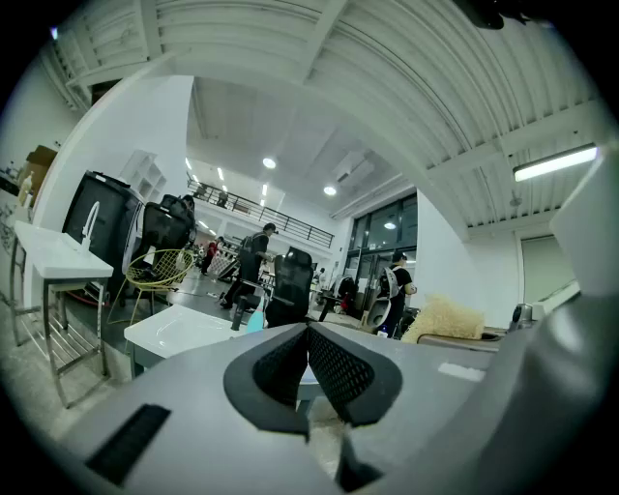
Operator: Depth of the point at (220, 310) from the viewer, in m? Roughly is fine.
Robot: 2.00 m.
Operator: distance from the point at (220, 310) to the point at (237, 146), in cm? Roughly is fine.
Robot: 624 cm.
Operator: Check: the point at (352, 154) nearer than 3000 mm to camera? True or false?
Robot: False.
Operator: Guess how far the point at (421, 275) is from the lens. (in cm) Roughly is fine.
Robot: 291 cm.
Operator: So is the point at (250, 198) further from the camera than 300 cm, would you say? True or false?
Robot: True.
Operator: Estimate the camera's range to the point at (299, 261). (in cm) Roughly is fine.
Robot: 159 cm.
